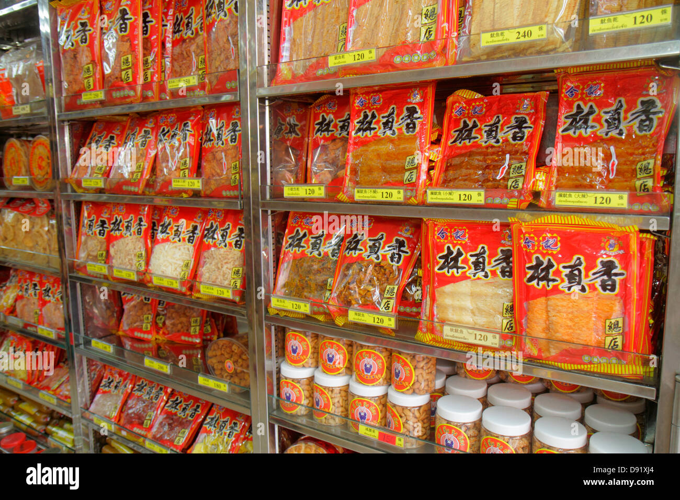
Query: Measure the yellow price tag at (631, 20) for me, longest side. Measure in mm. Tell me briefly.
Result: I make the yellow price tag at (631, 20) about 110 mm.
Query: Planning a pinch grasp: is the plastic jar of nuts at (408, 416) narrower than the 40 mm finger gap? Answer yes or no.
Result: No
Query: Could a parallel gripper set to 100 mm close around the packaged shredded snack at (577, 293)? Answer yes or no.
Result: No
